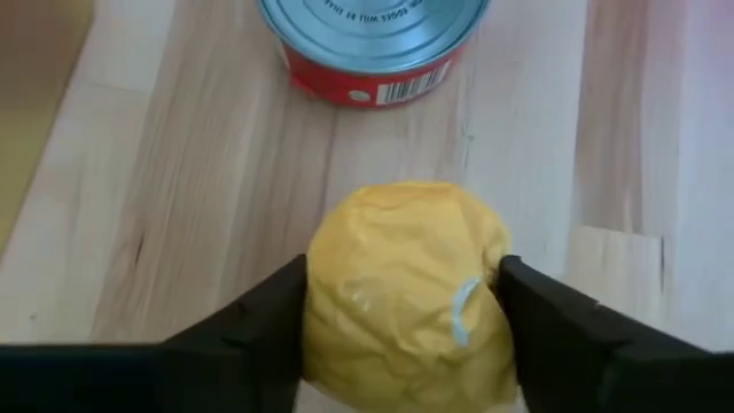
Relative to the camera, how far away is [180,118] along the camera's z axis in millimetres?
150

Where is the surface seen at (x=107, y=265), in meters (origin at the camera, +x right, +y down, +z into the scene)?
(-0.099, 0.022, 0.141)

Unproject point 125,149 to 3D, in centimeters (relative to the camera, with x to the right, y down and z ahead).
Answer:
(-9.6, -2.3, 14.7)

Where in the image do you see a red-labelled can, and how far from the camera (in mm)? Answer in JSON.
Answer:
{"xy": [369, 40], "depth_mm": 123}

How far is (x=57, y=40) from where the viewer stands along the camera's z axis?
0.463 feet

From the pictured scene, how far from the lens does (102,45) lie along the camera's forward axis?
153 mm

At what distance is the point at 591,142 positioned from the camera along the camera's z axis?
0.152m

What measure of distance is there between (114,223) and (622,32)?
224 millimetres

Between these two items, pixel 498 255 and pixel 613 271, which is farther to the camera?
pixel 613 271

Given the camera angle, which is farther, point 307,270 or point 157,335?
point 157,335

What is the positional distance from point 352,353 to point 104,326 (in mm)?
114

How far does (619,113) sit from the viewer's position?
0.154 m

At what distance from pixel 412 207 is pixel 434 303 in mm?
23

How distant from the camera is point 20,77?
5.11 inches

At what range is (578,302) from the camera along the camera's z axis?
75 millimetres

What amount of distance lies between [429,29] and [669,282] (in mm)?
133

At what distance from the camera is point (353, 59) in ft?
0.399
